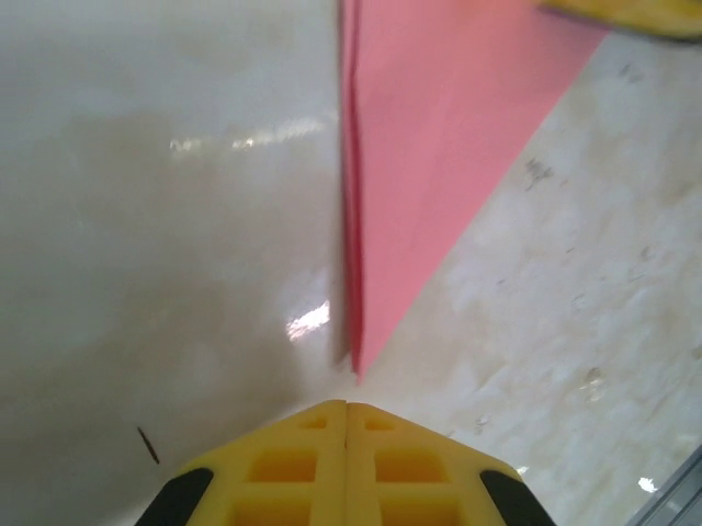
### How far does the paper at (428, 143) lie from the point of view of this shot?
About 107mm

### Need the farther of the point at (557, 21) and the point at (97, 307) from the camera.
The point at (557, 21)

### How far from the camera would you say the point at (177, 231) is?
About 82mm

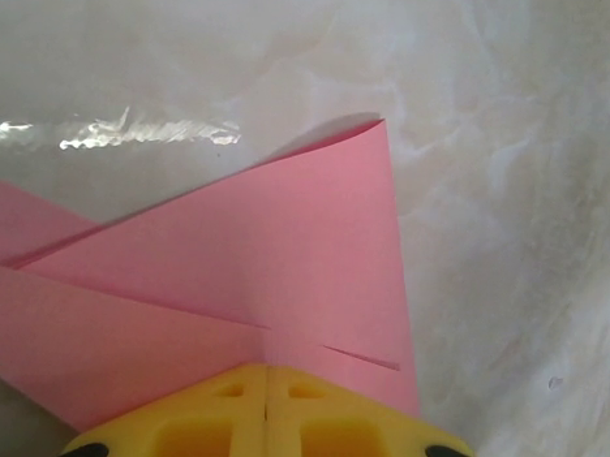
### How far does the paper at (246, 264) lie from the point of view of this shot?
About 87mm

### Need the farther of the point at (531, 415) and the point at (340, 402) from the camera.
The point at (531, 415)

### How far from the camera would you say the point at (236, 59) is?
About 78mm

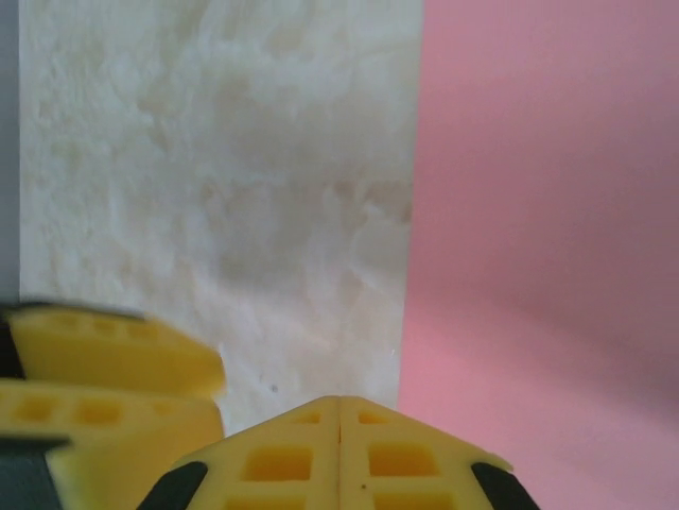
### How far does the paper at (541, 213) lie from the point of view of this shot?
About 119mm

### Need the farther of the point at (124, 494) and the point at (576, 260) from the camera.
The point at (576, 260)

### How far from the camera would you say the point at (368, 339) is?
About 160mm

